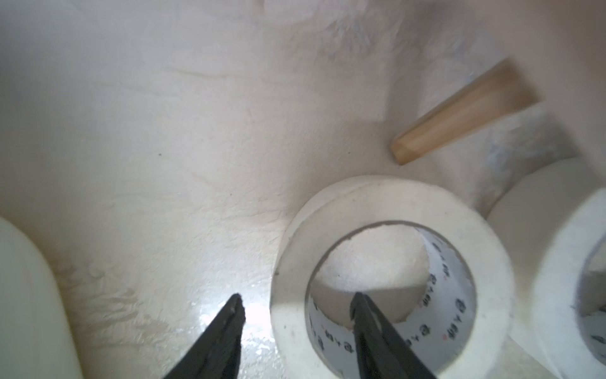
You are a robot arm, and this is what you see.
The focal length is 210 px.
Should you shift left or right to be lined up with the art tape roll located at x=455, y=329?

right

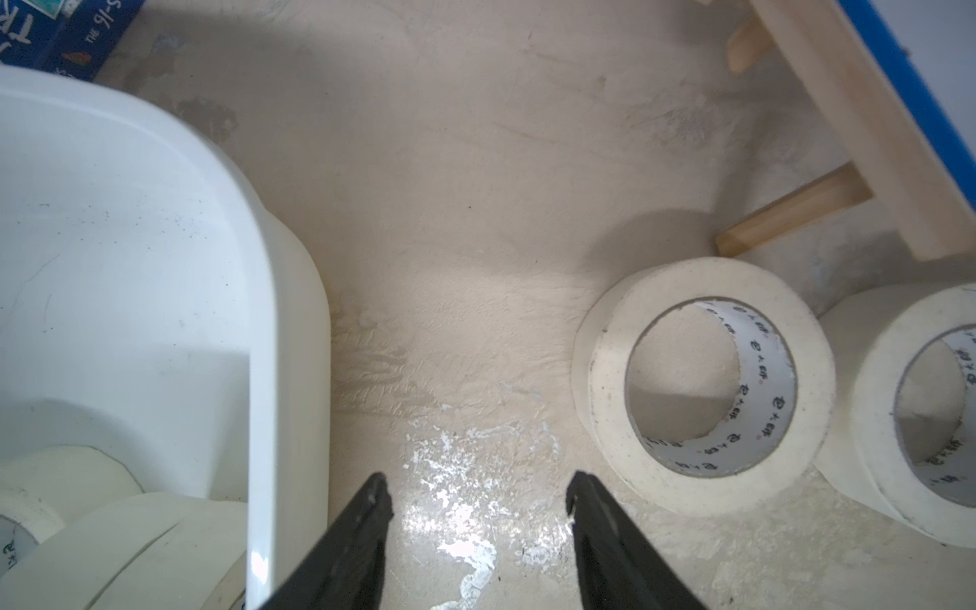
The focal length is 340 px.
Should you shift left or right to be lined up with the art tape roll located at x=717, y=473?

right

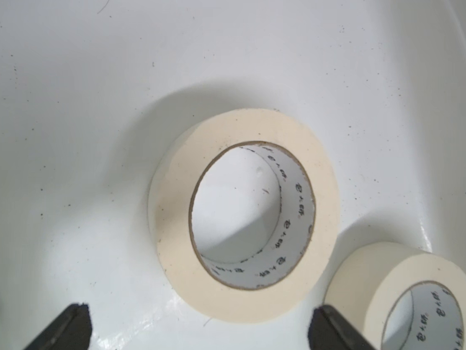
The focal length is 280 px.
Should you shift left or right to be lined up with the art tape roll located at x=251, y=289?

right

